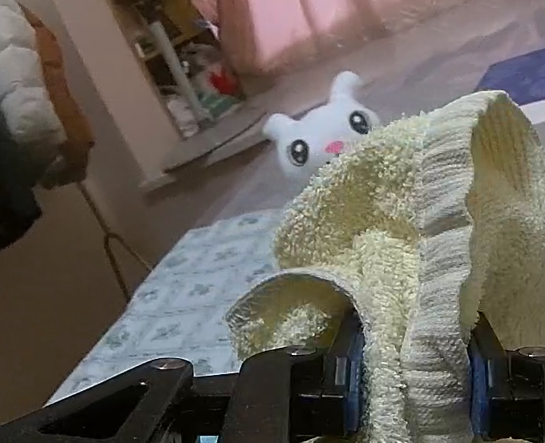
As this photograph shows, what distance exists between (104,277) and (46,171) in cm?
61.6

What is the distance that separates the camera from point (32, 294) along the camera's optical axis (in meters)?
1.60

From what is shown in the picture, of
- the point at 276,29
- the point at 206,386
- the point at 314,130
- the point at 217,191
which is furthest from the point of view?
the point at 276,29

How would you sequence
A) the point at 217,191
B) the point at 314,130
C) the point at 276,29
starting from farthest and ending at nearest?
the point at 276,29 > the point at 217,191 > the point at 314,130

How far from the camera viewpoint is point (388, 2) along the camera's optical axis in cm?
206.0

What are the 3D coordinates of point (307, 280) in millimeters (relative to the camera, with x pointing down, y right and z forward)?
(14, 8, 142)

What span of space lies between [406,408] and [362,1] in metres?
2.17

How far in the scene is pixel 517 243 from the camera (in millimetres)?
136

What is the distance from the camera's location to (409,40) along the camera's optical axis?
1.78 metres

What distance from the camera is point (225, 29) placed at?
2.36 metres

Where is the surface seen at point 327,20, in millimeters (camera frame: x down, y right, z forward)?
(-767, 192, 2205)

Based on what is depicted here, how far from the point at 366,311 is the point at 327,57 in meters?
2.25

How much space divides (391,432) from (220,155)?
166.2 centimetres

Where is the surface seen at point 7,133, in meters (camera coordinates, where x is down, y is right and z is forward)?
(-0.165, -0.550, 1.134)

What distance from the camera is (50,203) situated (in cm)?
167.1

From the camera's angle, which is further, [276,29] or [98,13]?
[276,29]

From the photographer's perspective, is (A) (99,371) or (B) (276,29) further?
(B) (276,29)

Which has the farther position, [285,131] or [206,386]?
[285,131]

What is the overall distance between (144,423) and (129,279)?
188.1 cm

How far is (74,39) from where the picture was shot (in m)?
1.79

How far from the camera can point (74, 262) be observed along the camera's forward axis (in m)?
1.73

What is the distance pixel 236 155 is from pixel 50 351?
788 millimetres

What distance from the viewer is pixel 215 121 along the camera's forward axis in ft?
6.41
